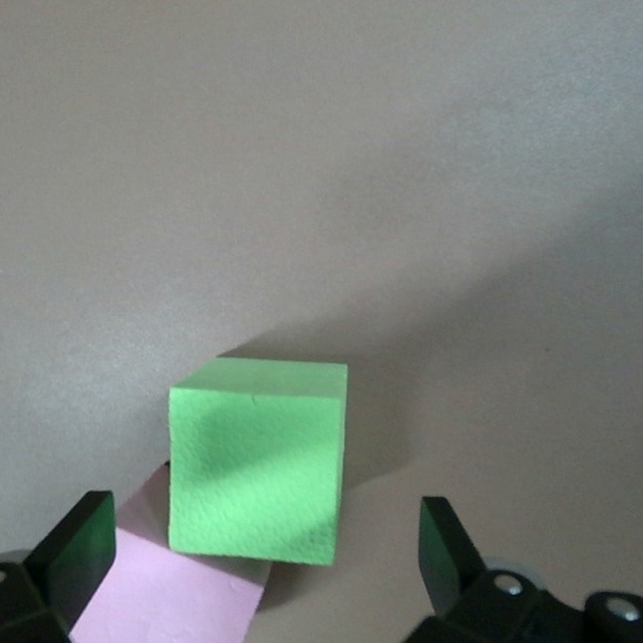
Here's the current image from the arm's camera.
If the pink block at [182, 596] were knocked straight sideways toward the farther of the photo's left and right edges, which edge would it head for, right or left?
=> Right.
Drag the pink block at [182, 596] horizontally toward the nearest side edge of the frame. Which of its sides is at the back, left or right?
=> Right.
